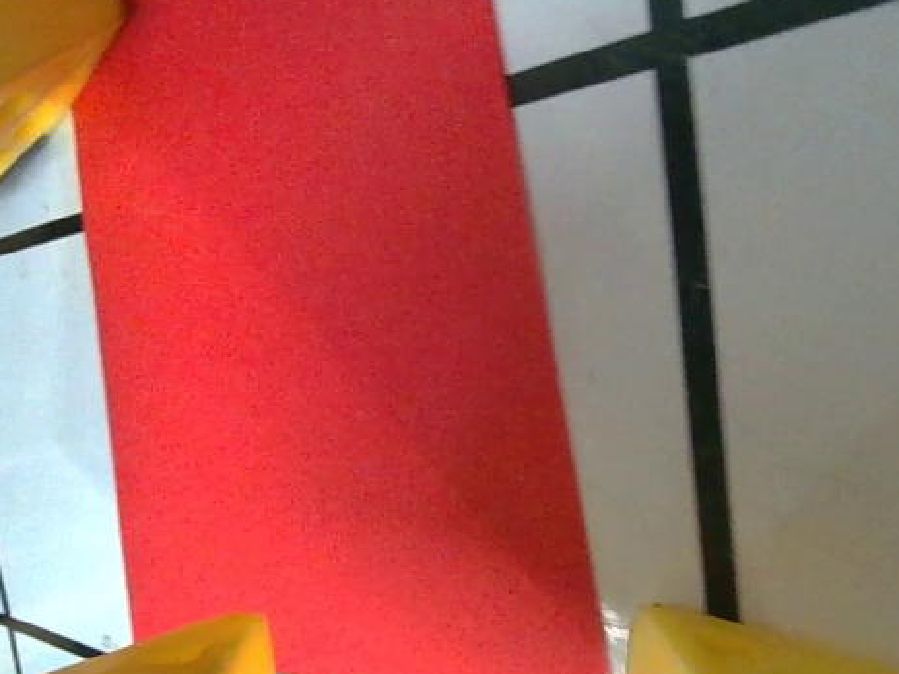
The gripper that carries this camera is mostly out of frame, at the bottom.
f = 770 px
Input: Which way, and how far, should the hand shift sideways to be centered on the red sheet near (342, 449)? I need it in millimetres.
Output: Left 16 mm.
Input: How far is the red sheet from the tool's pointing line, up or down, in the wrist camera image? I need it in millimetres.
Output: Up 7 mm.
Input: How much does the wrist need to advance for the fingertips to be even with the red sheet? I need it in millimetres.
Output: 34 mm.
